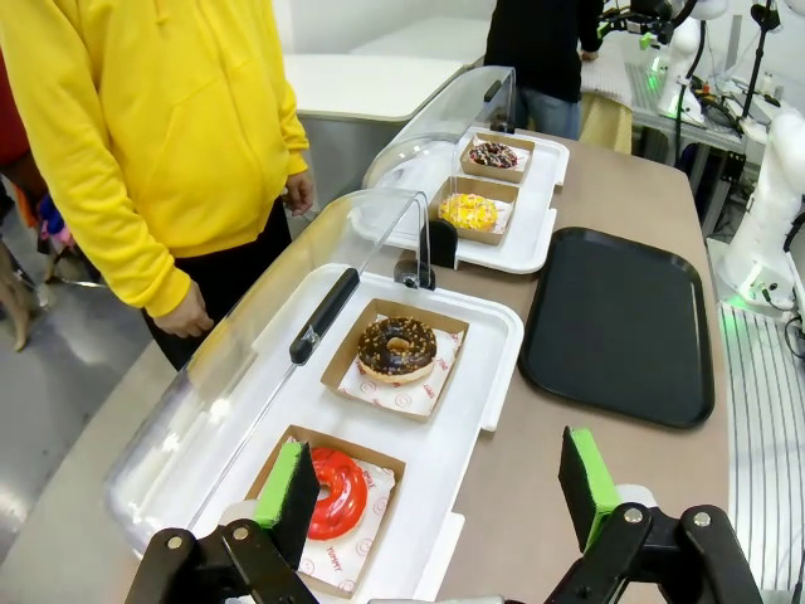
The distance between the lens and the chocolate donut at (395,346) is 53 cm.
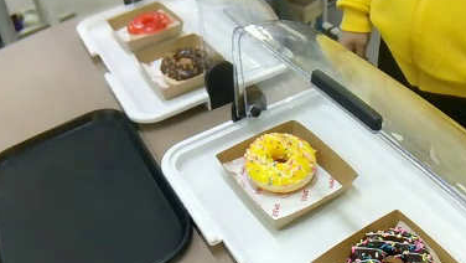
The distance between the lens and the chocolate donut at (189,62) is 77 cm.
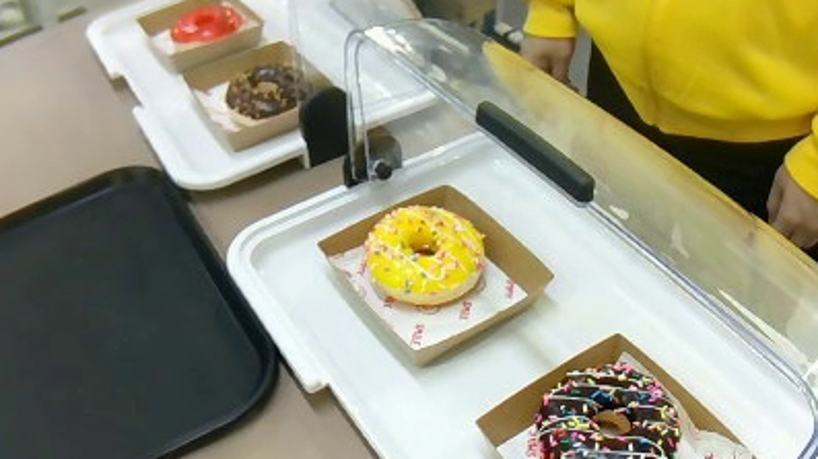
The distance between the lens and the multicoloured-sprinkle donut at (610,414) is 45 cm.
